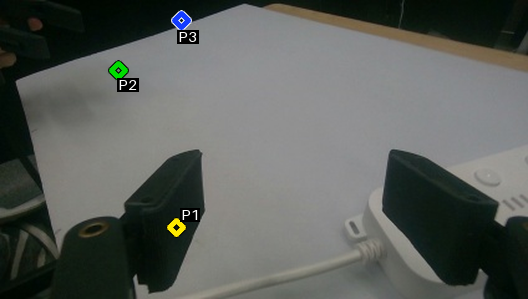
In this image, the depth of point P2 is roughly 45.4cm.
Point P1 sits 7.3cm from the camera.
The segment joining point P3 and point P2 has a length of 34.5cm.
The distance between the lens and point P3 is 72.3cm.
